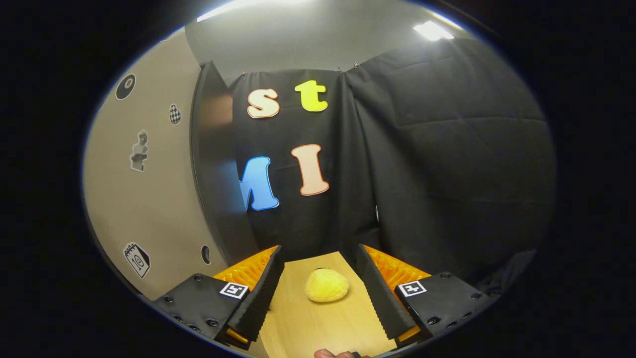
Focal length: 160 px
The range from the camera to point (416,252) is 17.4 cm.
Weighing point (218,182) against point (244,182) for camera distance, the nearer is point (218,182).
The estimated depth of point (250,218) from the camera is 20.1 cm.
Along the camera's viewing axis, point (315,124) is 22.5 cm out.
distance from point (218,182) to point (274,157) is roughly 11.8 cm
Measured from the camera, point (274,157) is 20.9 cm away.
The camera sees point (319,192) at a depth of 23.0 cm.
